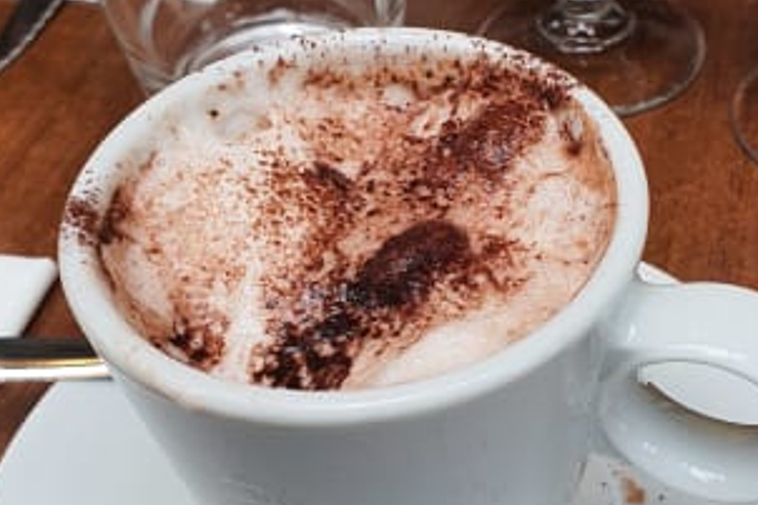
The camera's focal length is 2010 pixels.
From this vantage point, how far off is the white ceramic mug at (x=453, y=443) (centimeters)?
Around 31.5 cm
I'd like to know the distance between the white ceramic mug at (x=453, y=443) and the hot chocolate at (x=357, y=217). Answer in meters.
Around 0.053 m
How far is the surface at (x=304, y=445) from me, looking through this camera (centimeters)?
Around 31.1 cm
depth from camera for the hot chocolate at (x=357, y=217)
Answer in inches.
Around 13.8 in
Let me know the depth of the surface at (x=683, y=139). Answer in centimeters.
Around 45.5 cm
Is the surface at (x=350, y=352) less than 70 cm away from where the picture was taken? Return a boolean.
True
